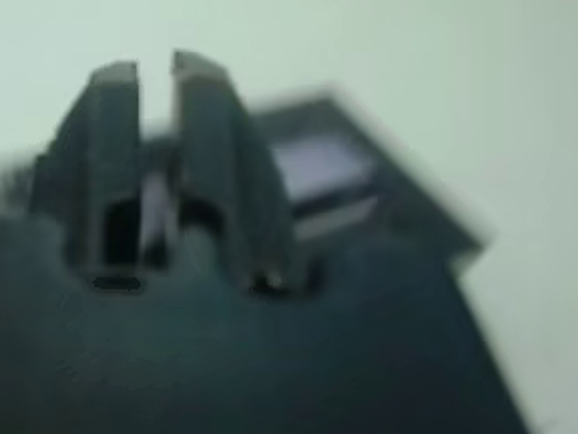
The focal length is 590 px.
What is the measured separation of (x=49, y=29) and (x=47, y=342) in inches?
6.91

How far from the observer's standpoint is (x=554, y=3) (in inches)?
13.56

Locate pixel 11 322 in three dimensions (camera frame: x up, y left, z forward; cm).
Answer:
(-0.9, 2.3, 4.7)

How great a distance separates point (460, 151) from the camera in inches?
8.62

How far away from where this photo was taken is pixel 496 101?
250 mm

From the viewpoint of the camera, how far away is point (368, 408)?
0.167 ft

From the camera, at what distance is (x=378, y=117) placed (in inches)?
8.55

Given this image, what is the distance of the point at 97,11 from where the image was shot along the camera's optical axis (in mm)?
209

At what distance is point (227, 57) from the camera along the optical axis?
214 mm

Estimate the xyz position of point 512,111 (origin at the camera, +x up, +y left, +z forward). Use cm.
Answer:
(4.2, -8.4, 24.9)

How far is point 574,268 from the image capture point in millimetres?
195

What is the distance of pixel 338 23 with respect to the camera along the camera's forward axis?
0.847ft

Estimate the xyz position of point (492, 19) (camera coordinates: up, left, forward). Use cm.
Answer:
(9.7, -9.7, 30.5)
